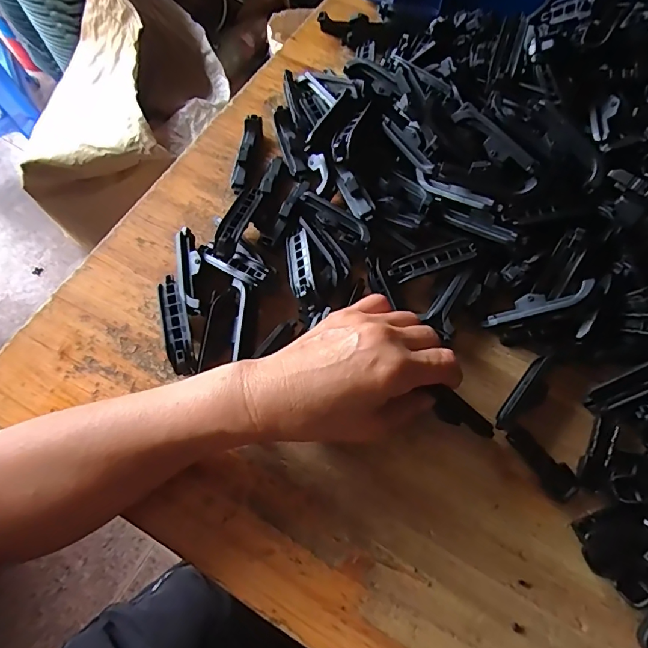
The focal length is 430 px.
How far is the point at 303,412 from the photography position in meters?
0.23

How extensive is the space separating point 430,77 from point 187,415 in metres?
0.31

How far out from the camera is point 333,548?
263mm

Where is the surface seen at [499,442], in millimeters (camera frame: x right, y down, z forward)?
(117, 78, 287)

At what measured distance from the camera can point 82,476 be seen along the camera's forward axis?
0.753 feet

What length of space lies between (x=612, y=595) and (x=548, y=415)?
10.7 cm

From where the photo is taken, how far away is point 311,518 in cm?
27.0

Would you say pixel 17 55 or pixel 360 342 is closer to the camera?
pixel 360 342

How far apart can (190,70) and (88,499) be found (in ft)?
3.12

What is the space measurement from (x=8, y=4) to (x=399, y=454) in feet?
4.99

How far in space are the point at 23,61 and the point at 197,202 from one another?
1.61 meters

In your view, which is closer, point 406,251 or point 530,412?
point 530,412

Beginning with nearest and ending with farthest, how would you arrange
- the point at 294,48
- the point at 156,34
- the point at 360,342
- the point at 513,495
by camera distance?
1. the point at 360,342
2. the point at 513,495
3. the point at 294,48
4. the point at 156,34

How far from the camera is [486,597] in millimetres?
255

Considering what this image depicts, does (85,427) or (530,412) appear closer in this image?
(85,427)

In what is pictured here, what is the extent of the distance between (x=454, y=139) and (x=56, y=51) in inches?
45.13

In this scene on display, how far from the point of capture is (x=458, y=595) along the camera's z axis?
255 millimetres

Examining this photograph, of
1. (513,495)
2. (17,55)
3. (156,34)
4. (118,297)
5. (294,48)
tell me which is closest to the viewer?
(513,495)

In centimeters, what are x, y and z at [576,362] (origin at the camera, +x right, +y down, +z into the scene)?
(17.5, 2.7, 30.1)

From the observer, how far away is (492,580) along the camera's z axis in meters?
0.26

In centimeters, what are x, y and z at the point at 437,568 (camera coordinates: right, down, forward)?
(6.9, 14.7, 26.1)

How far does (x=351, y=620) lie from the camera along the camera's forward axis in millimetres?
249

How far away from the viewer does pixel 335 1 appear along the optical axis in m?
0.47
